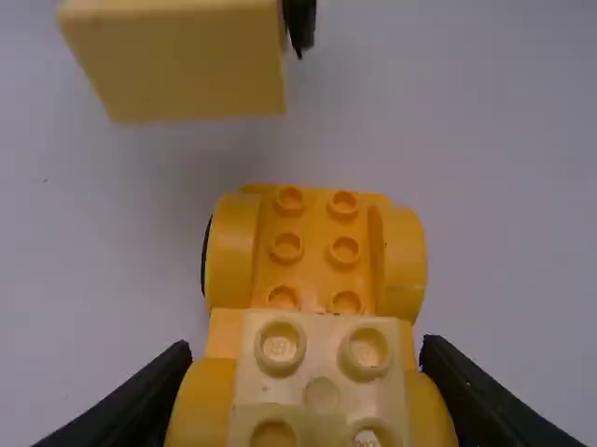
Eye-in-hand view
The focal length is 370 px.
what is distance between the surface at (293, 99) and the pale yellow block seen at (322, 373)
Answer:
13.9 cm.
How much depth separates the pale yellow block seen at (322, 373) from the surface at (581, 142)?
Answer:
10.3 cm.
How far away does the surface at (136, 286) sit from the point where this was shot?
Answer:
11.7 cm.
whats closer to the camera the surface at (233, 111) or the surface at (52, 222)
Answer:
The surface at (233, 111).
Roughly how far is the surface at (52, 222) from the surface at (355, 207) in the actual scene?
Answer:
10.8 cm.
